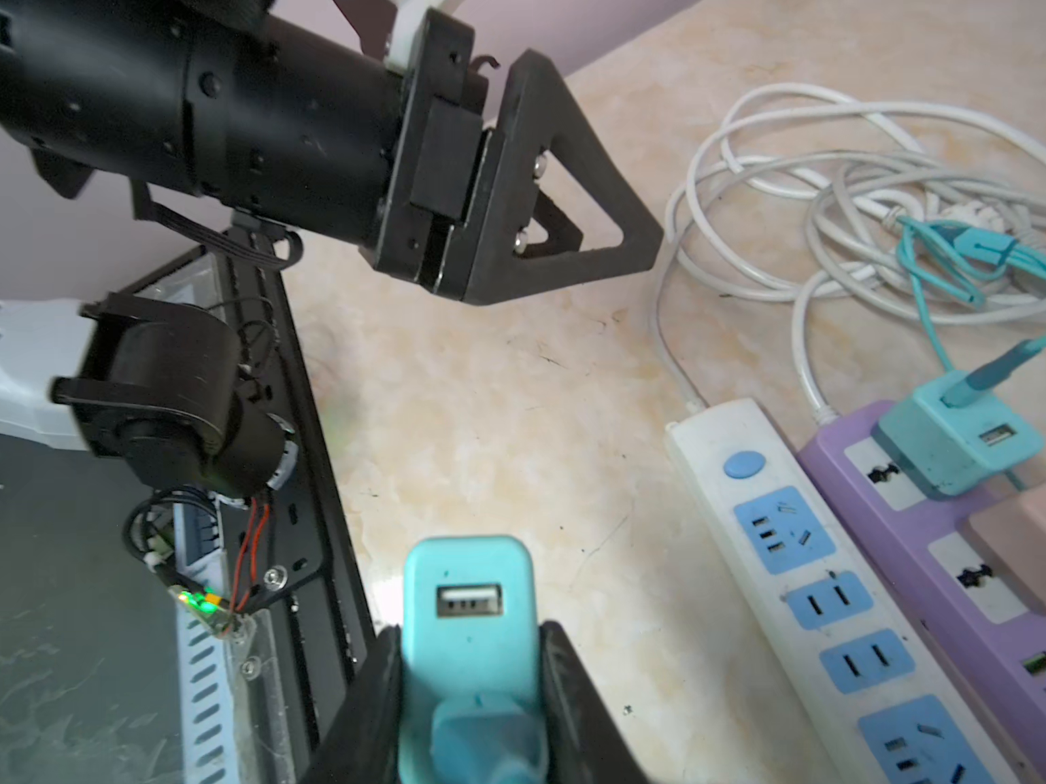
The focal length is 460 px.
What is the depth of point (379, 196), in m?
0.147
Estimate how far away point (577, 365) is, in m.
0.337
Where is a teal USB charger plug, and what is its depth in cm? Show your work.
Location: (470, 600)
Edges: (404, 680), (538, 674)
Size in pixels = √((538 - 404)² + (680 - 674)²) = 134 px
Physical size ≈ 2.4 cm
Depth = focal length × physical size / size in pixels = 460 × 2.4 / 134 = 8.2 cm
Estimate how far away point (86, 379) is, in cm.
23.5
